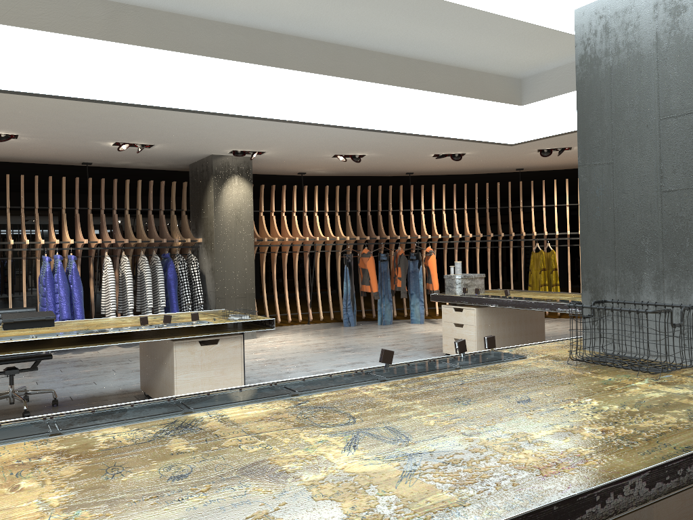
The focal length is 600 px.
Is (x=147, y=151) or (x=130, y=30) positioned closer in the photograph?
(x=130, y=30)

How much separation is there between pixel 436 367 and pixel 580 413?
841mm

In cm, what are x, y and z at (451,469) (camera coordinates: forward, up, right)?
(148, -54, 26)

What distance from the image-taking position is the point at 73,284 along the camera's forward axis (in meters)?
8.15

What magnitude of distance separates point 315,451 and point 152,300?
742cm

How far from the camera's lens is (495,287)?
20210 mm

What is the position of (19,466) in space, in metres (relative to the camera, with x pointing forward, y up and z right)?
(1.57, -0.57, -0.86)

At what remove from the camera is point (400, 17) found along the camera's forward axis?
3.81 m

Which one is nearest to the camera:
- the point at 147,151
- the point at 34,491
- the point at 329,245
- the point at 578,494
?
the point at 578,494

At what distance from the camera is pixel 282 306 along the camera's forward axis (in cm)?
1486

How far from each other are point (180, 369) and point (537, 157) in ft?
24.0

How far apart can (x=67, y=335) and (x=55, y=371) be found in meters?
3.13

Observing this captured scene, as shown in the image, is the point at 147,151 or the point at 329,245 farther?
the point at 329,245

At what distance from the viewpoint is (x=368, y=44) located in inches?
169

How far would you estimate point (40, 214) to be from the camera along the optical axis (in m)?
14.9

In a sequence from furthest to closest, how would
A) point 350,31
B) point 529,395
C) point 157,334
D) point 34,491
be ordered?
point 157,334 → point 350,31 → point 529,395 → point 34,491

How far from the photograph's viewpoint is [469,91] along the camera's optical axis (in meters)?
4.94

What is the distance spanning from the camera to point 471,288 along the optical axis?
7206mm

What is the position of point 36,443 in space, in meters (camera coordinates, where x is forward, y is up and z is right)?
(1.76, -0.57, -0.91)

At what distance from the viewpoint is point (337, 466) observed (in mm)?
1520

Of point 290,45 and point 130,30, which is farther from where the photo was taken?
point 290,45

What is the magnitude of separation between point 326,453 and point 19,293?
1526 centimetres

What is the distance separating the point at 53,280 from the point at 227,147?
295 cm
